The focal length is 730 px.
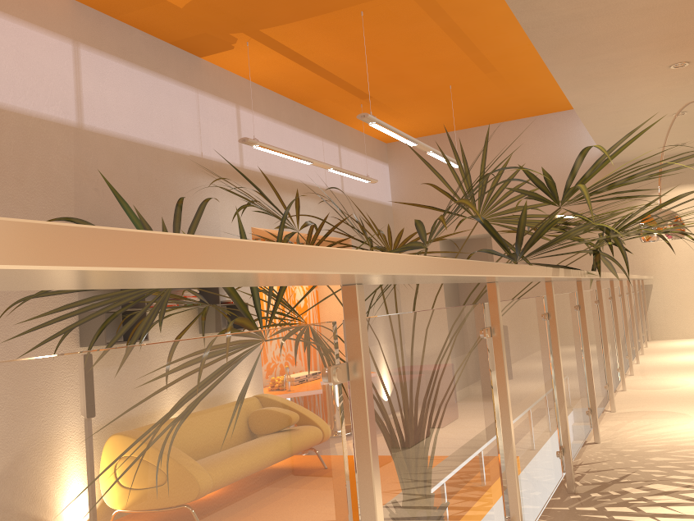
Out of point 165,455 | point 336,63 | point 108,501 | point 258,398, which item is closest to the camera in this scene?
point 108,501

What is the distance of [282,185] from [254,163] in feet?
2.05

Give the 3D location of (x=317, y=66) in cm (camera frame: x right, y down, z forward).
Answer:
(-32, -214, 799)

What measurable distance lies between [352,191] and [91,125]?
16.9ft

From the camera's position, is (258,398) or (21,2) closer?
(258,398)

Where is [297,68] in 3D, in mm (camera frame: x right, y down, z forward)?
(-547, -2118, 7979)

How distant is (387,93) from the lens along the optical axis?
924 cm

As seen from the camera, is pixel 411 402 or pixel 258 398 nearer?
pixel 258 398

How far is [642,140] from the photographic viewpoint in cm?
908

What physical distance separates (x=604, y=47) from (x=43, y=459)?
551cm

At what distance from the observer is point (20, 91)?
5.29 metres

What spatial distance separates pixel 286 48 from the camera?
7.35m

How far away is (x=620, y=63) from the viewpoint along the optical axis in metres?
5.82

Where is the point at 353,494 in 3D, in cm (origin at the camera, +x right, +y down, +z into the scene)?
(6, 187, 586)

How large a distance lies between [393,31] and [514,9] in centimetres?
276

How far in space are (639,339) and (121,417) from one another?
8538 mm

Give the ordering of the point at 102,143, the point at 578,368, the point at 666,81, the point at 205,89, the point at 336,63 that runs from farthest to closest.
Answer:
the point at 336,63 → the point at 205,89 → the point at 666,81 → the point at 102,143 → the point at 578,368

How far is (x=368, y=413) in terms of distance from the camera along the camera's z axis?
3.95 feet

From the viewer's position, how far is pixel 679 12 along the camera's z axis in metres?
4.81

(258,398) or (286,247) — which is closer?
(286,247)

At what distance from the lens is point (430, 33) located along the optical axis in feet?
23.8

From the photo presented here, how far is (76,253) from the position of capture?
468 mm

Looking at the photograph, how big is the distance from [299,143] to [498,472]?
296 inches
